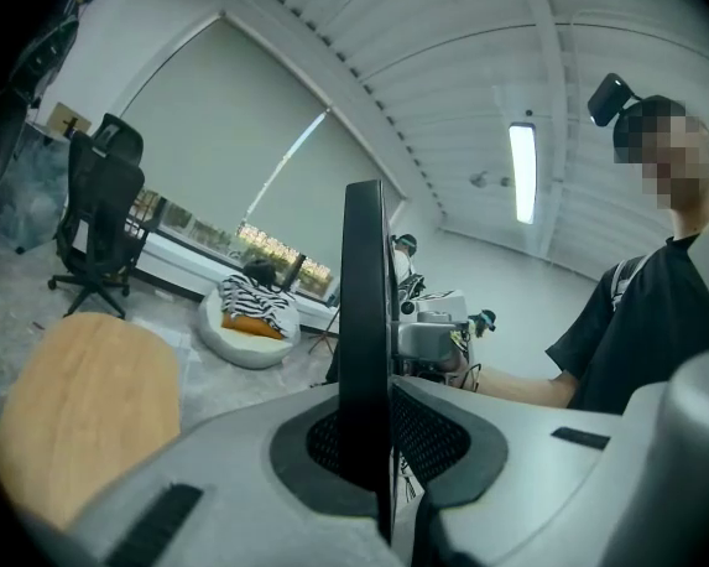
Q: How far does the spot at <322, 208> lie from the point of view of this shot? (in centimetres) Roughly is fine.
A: approx. 217 centimetres
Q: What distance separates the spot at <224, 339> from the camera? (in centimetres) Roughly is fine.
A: approx. 115 centimetres
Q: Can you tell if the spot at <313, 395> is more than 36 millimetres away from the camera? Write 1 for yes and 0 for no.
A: 1
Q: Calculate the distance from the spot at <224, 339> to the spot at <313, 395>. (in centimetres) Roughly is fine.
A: approx. 143 centimetres
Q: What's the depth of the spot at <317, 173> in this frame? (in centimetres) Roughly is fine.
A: approx. 195 centimetres
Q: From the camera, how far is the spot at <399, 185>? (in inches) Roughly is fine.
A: approx. 99 inches
